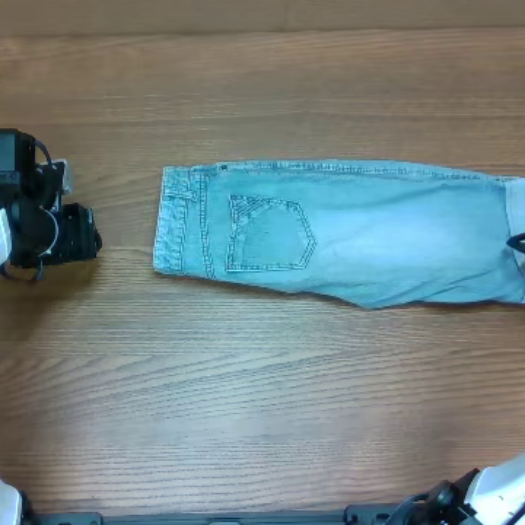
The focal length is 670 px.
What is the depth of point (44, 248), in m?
0.781
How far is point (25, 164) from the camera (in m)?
0.729
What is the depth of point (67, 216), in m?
0.808
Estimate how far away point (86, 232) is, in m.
0.820
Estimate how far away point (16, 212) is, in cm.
64.7
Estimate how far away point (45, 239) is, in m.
0.771
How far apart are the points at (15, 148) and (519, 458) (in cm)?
59.8
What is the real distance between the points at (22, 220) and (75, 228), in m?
0.146
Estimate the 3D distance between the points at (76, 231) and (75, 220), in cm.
1.3
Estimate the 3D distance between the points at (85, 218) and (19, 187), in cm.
16.7
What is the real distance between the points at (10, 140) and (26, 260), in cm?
16.9
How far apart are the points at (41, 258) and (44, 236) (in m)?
0.054
